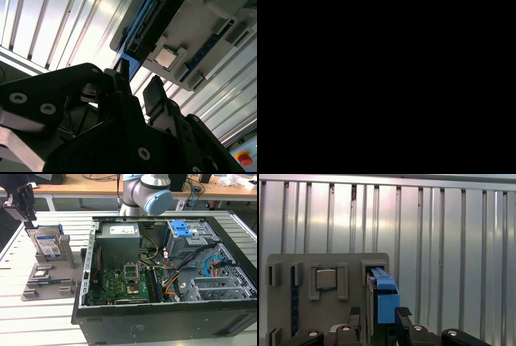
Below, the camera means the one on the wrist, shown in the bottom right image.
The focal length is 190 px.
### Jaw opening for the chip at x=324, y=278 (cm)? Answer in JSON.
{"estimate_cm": 3.2}

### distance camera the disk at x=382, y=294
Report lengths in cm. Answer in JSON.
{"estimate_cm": 17.6}

